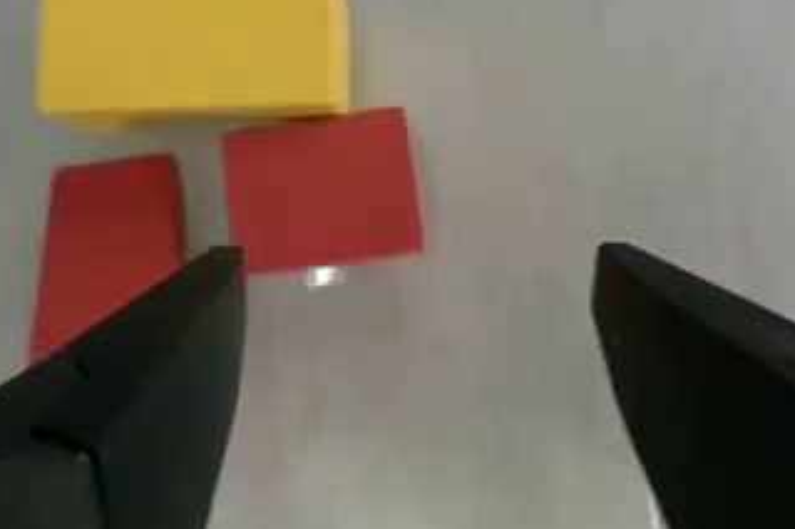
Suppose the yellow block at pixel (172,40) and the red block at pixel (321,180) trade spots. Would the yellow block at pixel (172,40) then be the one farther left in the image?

No

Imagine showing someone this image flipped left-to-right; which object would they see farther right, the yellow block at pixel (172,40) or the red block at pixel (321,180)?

The yellow block

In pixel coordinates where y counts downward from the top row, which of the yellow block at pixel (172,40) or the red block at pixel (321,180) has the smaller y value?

The yellow block

